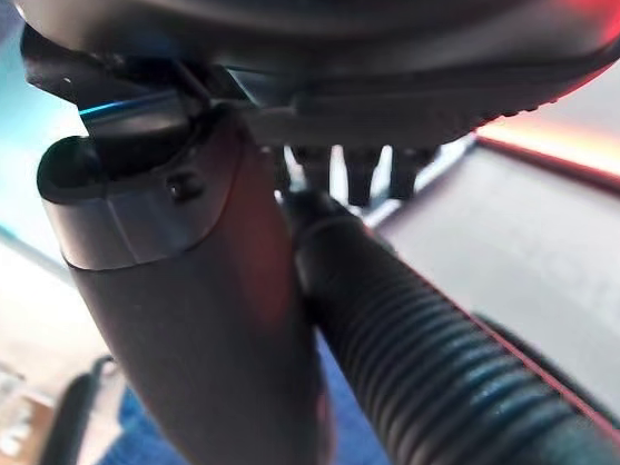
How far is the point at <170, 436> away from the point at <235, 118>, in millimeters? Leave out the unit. 65
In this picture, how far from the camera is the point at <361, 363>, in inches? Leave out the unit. 2.4
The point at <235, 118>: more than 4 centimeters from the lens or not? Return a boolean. true
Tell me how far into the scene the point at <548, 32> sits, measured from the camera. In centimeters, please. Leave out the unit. 5.0
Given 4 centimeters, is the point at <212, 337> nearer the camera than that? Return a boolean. false
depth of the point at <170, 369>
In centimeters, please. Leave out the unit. 6.4
